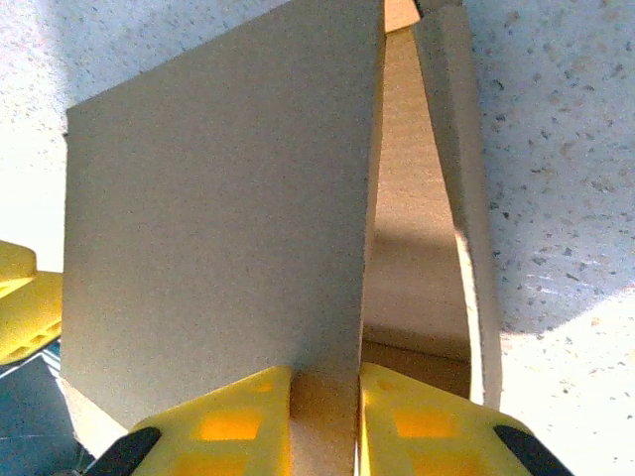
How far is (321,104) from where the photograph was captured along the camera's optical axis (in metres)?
0.091

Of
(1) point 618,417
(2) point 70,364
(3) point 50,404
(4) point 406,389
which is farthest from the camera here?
(3) point 50,404

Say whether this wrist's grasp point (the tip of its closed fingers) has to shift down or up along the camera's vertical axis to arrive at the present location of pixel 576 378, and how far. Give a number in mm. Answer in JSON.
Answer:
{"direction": "down", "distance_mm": 20}

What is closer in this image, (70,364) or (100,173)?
(100,173)

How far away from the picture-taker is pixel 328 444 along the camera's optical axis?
87 millimetres

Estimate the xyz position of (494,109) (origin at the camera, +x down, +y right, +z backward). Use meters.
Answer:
(-0.045, 0.059, -0.131)

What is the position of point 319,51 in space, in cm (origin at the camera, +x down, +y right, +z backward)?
(-4.5, 0.0, -9.2)

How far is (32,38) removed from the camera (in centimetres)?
26.1

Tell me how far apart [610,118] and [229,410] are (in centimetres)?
13.1

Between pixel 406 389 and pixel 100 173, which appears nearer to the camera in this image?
pixel 406 389

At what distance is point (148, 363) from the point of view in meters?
0.147

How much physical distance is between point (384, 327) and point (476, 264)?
77 millimetres

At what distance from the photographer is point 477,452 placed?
57 millimetres

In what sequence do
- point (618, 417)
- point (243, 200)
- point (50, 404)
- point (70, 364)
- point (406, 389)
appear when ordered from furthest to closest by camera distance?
point (50, 404) → point (70, 364) → point (618, 417) → point (243, 200) → point (406, 389)

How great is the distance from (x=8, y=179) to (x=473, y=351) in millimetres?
466

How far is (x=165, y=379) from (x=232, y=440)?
9.0 cm

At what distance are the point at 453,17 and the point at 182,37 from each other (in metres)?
0.141

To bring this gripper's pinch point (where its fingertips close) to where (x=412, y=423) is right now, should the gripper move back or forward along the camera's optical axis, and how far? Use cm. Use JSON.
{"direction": "back", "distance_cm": 2.1}

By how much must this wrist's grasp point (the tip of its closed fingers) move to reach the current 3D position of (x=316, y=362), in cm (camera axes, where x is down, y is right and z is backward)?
(-0.7, -0.2, 0.4)

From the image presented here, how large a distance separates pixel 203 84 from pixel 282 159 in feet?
0.155

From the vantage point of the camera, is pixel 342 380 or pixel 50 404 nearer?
pixel 342 380

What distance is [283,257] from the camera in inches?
3.84

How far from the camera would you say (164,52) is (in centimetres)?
20.1

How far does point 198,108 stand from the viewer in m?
0.125

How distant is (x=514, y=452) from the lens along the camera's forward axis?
2.21 inches

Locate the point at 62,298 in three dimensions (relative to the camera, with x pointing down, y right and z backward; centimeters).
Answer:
(3.1, -14.0, -21.0)

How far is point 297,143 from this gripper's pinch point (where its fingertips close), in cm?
5.9
